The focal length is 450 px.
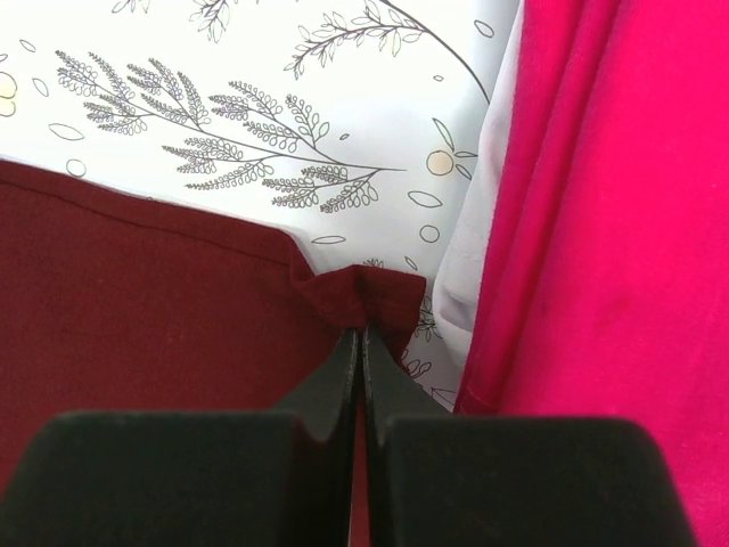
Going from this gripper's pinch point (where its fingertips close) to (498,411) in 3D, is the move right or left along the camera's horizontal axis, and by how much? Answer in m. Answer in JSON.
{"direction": "right", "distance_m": 0.032}

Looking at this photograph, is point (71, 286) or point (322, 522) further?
point (71, 286)

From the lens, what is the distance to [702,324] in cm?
9.5

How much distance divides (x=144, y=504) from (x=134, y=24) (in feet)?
0.496

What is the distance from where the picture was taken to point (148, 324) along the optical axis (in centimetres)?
14.7

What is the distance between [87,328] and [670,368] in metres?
0.167

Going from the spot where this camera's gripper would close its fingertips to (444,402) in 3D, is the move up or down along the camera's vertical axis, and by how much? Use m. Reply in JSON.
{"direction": "down", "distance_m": 0.025}

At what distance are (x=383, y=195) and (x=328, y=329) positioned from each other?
48 mm

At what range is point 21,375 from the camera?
0.149 metres

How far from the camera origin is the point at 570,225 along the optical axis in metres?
0.091

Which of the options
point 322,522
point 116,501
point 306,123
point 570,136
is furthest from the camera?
point 306,123

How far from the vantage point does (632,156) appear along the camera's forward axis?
0.088 metres

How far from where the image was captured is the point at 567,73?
9.3 cm

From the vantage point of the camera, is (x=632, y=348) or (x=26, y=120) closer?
(x=632, y=348)

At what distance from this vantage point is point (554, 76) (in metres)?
0.097

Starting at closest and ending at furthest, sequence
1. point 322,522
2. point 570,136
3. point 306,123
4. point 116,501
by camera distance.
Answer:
point 116,501, point 322,522, point 570,136, point 306,123

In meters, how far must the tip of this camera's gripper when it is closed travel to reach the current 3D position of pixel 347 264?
0.024

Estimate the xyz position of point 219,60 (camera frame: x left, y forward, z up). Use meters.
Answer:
(0.045, 0.137, 0.067)

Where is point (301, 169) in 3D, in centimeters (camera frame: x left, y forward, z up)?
(2.0, 14.3, 3.5)

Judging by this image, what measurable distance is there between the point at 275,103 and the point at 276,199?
3.0 centimetres

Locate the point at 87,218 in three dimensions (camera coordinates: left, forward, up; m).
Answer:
(0.090, 0.144, 0.020)

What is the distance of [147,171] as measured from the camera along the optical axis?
5.66 inches

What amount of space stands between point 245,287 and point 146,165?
0.051m

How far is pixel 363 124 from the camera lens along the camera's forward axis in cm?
14.1

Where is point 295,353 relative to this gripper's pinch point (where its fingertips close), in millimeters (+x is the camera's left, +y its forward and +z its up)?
(22, 0, -6)

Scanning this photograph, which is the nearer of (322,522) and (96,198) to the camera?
(322,522)

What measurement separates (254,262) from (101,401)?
0.234ft
